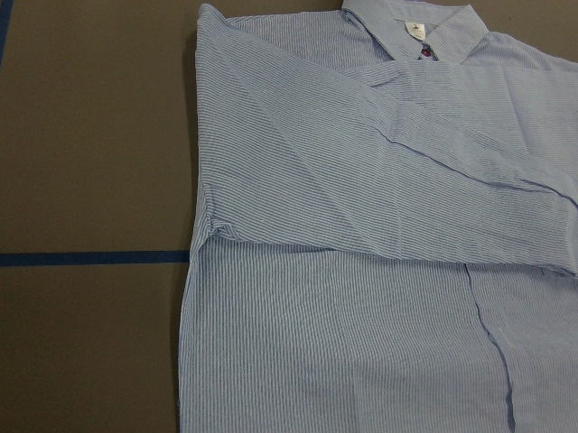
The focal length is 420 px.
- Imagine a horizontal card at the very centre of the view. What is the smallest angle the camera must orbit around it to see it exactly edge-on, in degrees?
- 64°
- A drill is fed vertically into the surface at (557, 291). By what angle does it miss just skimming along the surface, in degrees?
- 88°
